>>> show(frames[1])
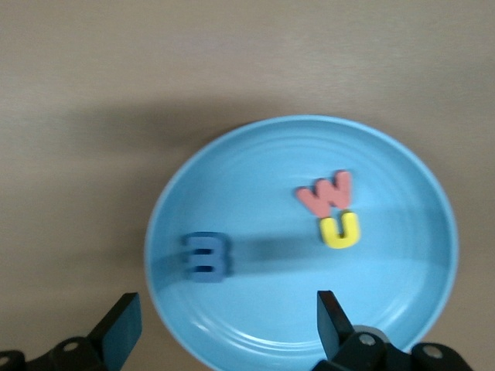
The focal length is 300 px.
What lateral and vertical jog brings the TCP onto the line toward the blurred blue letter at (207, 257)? Left by 0.7 inches, up by 0.2 inches
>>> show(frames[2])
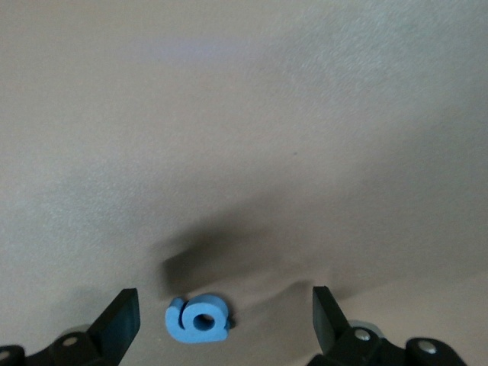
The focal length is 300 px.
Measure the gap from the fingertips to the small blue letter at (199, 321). 0.9 inches
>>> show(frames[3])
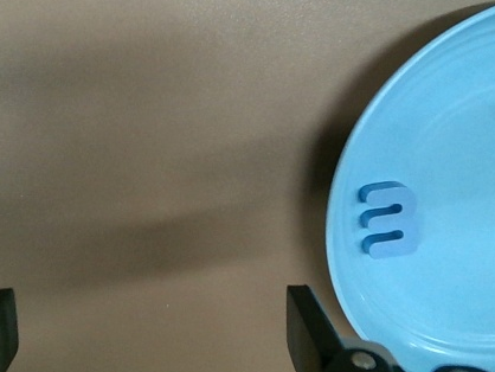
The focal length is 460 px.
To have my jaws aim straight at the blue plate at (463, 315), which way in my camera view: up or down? Down
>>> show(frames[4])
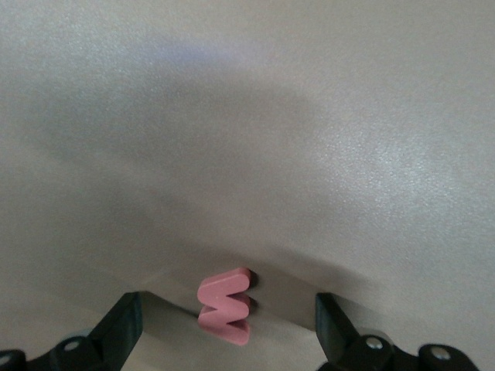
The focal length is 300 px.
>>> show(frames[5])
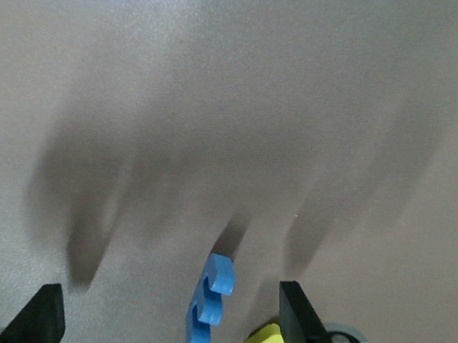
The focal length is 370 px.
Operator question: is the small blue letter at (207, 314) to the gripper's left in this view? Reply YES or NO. NO
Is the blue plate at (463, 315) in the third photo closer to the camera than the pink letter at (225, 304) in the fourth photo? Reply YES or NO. NO
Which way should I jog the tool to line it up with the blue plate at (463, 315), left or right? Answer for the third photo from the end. Right
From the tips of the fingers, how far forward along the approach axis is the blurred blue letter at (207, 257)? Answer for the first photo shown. 1.8 inches
